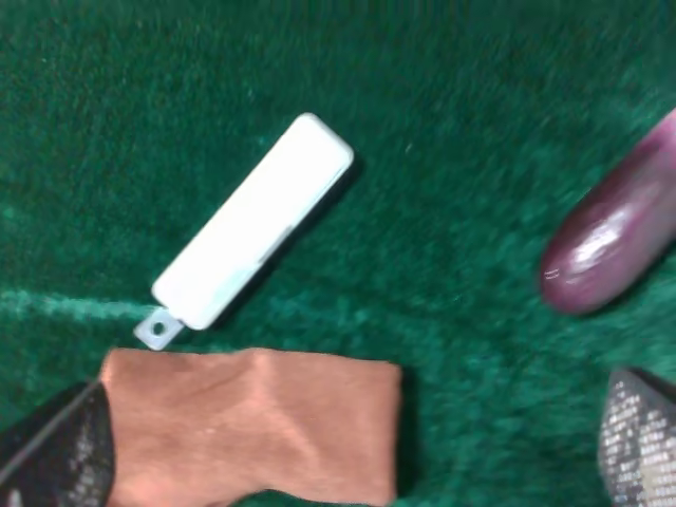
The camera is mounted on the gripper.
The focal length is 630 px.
**Where does the bar sit, left or right, with respect to the gripper? Tell me briefly.**
Left.

**In the direction the gripper is pointing, how far off is the bar? Tell me briefly.**
Estimated 21.5 centimetres.

